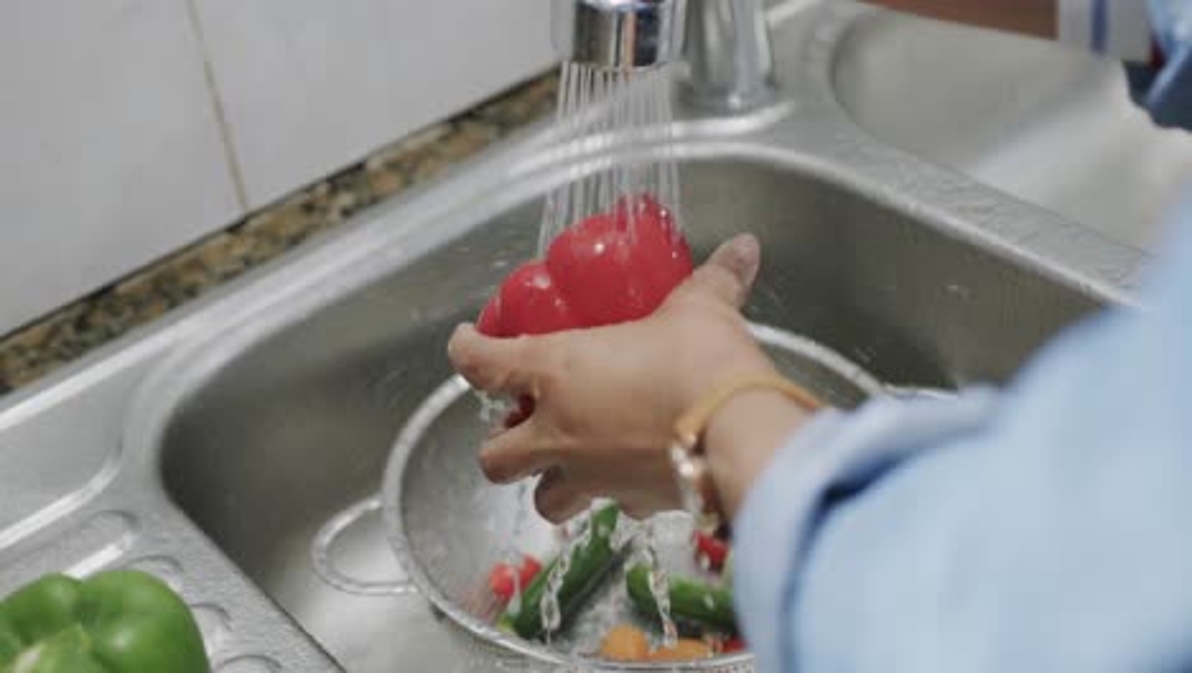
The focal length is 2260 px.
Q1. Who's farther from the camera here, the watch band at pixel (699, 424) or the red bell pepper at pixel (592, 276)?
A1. the red bell pepper

